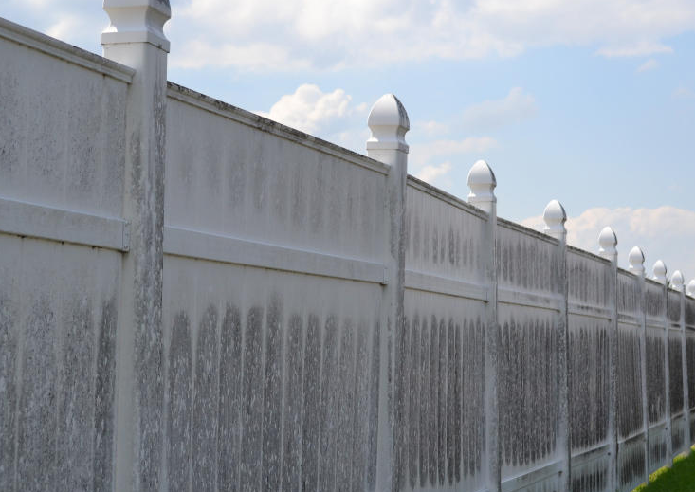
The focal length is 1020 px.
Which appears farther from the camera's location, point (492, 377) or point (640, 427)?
point (640, 427)

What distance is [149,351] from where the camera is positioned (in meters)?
3.21

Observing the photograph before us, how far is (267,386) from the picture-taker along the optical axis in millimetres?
3990

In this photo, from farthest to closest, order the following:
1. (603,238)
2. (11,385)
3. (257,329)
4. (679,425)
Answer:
(679,425) → (603,238) → (257,329) → (11,385)

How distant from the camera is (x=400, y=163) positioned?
535 cm

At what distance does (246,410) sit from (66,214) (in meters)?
1.23

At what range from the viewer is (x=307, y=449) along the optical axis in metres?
4.31

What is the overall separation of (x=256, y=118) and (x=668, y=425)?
10.9 m

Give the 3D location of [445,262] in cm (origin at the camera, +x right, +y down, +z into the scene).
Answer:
(59, 10, 617)

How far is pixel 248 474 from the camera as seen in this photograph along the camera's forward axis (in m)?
3.85

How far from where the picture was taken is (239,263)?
3768 mm

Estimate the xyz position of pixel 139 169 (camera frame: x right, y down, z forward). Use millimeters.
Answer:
(-647, -239, 3203)

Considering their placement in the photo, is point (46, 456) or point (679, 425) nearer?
point (46, 456)

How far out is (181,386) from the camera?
11.3ft

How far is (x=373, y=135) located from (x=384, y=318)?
1009 millimetres

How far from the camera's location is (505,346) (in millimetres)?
7279

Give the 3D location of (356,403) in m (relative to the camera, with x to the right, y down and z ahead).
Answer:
(0.04, 0.74, 4.79)

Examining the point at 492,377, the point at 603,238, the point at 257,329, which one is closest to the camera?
the point at 257,329

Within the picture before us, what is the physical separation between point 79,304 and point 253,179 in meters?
1.12

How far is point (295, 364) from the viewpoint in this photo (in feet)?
13.8

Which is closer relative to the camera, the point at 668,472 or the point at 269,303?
the point at 269,303

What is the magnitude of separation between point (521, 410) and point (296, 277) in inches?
152

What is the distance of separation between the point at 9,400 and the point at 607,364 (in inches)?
326
